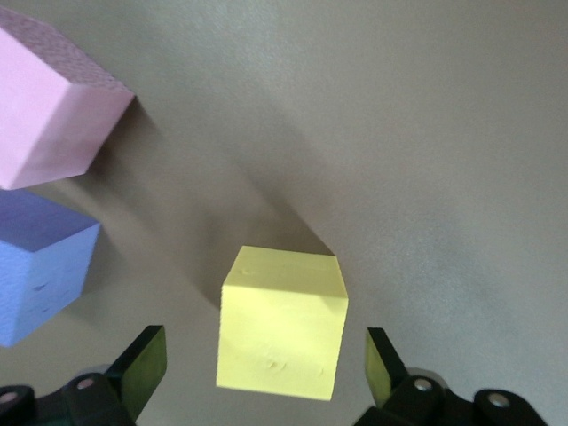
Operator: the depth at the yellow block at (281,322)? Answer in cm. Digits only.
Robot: 17.3
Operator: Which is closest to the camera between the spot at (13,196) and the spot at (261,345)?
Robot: spot at (261,345)
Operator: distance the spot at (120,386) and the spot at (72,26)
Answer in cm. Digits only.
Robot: 20.0
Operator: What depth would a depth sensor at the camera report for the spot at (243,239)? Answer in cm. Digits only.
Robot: 22.6
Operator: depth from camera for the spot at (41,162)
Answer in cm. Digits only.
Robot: 17.0
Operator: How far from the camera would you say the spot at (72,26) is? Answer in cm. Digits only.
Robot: 19.8
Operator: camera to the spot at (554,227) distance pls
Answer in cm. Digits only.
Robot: 21.5
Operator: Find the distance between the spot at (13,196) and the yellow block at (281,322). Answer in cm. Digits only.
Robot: 18.5
